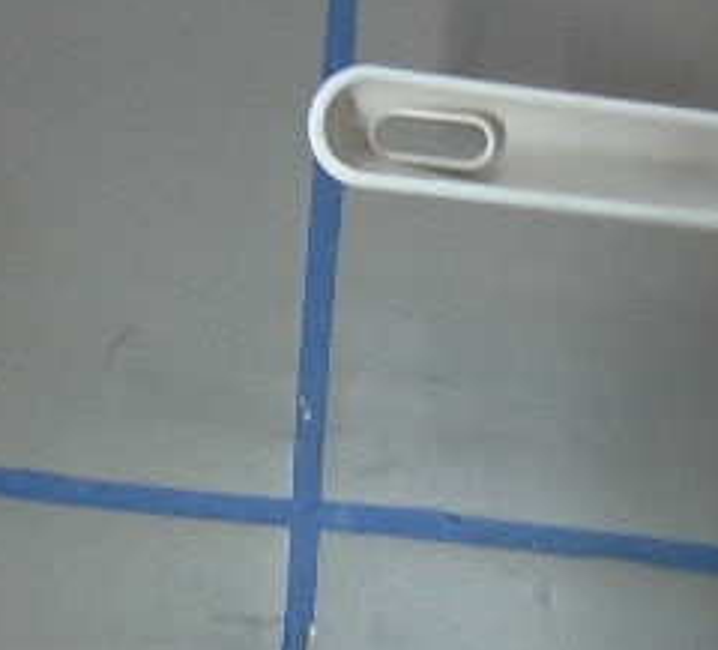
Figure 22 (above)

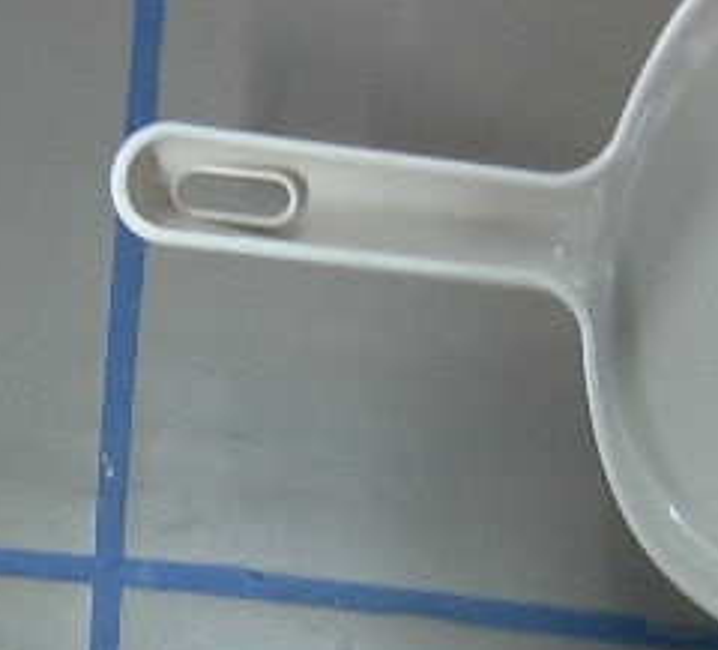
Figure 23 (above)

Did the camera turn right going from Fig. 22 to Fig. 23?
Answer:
Yes
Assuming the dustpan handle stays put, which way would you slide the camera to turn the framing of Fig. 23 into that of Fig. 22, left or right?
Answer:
Left
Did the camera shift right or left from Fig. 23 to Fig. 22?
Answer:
Left
